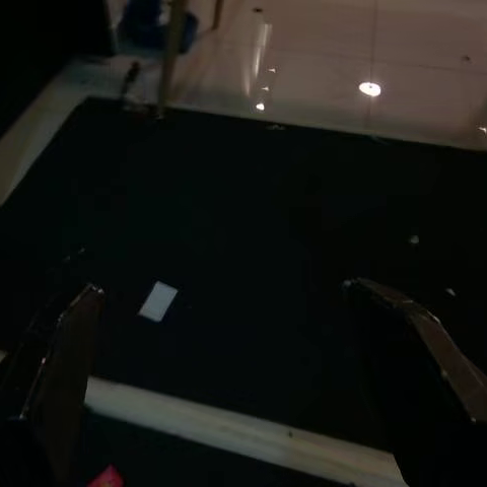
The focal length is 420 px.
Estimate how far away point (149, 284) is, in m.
0.944
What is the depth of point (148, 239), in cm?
101.7
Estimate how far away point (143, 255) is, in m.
0.993
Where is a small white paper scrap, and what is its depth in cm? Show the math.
Pixel: (154, 308)
Opposite edges: (149, 318), (167, 285)
Size in pixels = sqrt((167 - 149)^2 + (318 - 285)^2) = 38 px
Physical size ≈ 8.5 cm
Distance = focal length * physical size / size in pixels = 420 * 8.5 / 38 = 93.9 cm
